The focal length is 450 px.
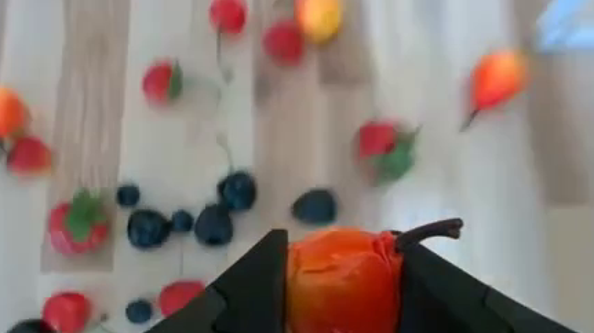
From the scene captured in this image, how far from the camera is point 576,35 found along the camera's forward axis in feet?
0.980

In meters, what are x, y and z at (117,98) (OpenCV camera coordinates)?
(-0.120, -0.045, 0.299)

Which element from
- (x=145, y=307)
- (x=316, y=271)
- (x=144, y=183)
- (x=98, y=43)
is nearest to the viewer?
(x=316, y=271)

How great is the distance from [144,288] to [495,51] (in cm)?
27.1

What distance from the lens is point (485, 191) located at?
0.276 metres

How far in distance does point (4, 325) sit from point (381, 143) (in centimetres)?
24.8

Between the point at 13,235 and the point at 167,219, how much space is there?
10.3 centimetres

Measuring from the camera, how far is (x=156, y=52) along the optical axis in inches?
12.05

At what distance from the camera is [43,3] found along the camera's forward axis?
31.9cm

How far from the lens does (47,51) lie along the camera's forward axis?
0.309m

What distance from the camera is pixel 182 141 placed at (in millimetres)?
290

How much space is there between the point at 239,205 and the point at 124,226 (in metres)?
0.076

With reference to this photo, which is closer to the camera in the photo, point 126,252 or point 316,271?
point 316,271

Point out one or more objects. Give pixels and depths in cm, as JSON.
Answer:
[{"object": "small red-orange fruit", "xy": [342, 297], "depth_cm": 8.4}]

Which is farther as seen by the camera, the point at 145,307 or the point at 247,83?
the point at 247,83

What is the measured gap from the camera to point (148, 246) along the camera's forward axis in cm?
26.1

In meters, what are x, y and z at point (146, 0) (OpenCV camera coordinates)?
(-0.106, -0.117, 0.316)

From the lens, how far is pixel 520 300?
259 mm
